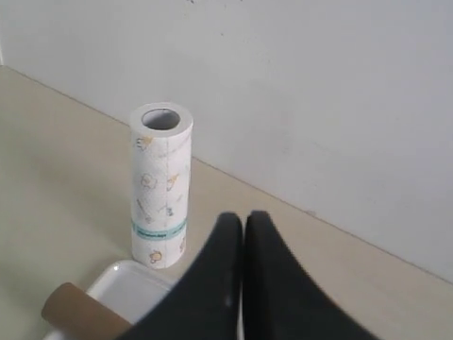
> Any idea how wide the paper towel roll at x=160, y=126 is (cm)? No need to be exact. Reply in plain English.
7cm, roughly.
> how far away is the paper towel roll at x=160, y=126 from the camera in this shot
Give it in cm. No need to be exact. Reply in plain English.
Depth: 63cm.
